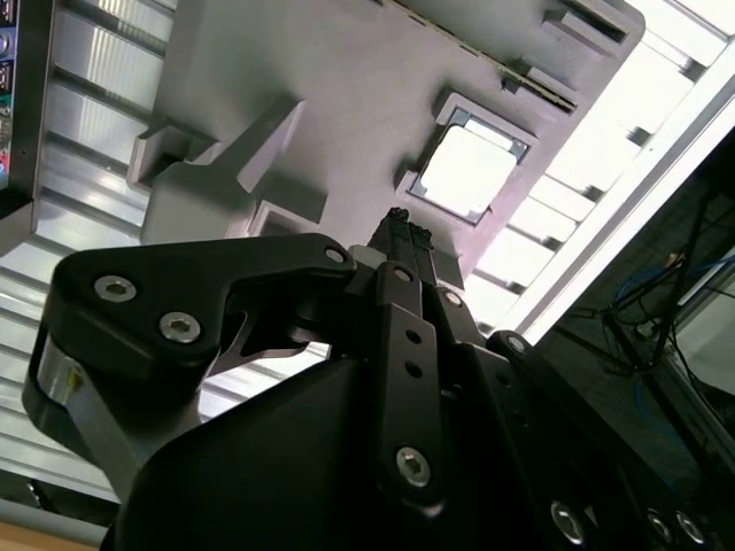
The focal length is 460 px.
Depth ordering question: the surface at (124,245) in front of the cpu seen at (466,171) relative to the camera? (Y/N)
N
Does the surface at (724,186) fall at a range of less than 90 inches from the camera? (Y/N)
Y
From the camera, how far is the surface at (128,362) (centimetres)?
About 6.7 centimetres from the camera.
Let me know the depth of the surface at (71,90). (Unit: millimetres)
The camera is 259 millimetres from the surface at (71,90).
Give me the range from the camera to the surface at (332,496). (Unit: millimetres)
That's 61 millimetres.
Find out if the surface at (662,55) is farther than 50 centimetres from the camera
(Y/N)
N
